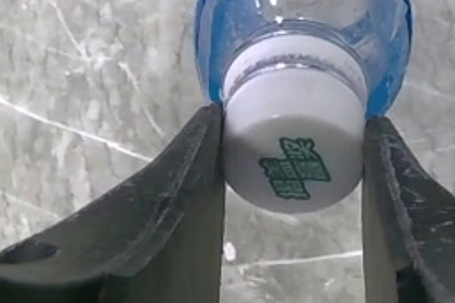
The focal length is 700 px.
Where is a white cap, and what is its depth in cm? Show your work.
Position in the image: (294, 89)
Edges: (294, 34), (294, 213)
Apparent size = 213 − 34 = 179 px
True size ≈ 3.7 cm
Depth = focal length × true size / apparent size = 700 × 3.7 / 179 = 14.5 cm
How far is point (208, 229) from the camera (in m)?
0.095
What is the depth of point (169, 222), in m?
0.089
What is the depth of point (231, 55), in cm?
15.2
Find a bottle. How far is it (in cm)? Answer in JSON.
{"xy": [303, 18], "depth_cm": 14.5}
